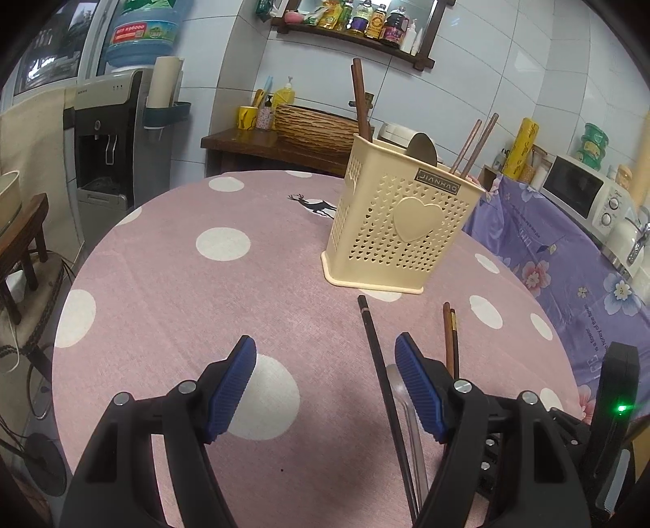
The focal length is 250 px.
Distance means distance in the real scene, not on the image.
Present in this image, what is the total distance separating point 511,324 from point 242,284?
1.299 feet

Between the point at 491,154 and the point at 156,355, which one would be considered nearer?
the point at 156,355

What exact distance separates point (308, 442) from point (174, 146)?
1.033m

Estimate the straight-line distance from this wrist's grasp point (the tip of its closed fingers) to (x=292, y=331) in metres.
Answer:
0.089

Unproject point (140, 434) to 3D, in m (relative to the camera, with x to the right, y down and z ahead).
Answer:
(-0.062, 0.055, 0.052)

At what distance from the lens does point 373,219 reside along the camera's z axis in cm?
22.8

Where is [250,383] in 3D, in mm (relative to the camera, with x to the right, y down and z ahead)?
(-55, 81, 165)

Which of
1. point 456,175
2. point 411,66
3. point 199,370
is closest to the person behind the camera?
point 199,370

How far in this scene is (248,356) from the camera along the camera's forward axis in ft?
0.338

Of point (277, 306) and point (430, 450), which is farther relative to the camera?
point (277, 306)

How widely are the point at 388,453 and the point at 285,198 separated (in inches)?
15.94

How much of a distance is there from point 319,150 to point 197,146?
467 millimetres

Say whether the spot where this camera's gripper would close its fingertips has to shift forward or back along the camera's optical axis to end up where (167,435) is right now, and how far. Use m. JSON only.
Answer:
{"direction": "back", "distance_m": 0.083}

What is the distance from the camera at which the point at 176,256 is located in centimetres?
24.2

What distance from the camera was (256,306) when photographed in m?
0.223

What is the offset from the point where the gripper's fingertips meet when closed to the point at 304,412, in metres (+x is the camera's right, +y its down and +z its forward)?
(-0.015, 0.065, 0.027)

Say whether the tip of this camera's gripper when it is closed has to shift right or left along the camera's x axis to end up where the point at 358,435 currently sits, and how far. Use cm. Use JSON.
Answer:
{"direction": "right", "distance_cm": 2.4}

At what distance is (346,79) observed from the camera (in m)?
0.909

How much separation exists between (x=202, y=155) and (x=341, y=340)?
89.3 centimetres

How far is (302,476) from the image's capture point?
120mm

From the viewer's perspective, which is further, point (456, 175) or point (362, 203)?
point (456, 175)

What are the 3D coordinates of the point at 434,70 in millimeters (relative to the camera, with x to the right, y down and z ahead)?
(532, -987, 829)

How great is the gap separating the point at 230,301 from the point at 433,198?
218mm

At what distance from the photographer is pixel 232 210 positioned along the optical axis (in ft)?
1.150

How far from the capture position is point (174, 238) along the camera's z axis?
0.868ft

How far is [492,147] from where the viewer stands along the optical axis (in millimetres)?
1033

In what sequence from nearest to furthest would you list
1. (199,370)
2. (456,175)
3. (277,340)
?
(199,370) → (277,340) → (456,175)
